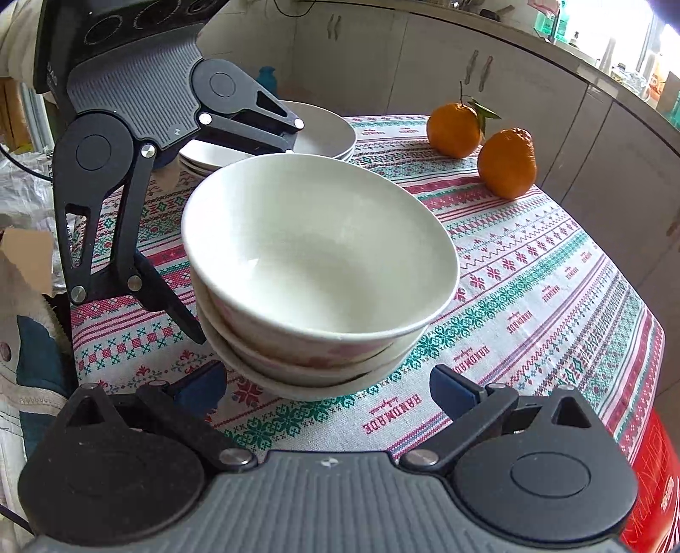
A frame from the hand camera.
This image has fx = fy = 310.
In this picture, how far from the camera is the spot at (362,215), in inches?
I'd estimate 5.9 inches.
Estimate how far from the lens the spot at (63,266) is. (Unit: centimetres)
About 9.6 centimetres.
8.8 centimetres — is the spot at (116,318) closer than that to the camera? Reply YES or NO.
NO
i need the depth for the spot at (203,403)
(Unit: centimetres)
10.6 centimetres, roughly.
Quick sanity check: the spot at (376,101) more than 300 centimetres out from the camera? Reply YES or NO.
NO
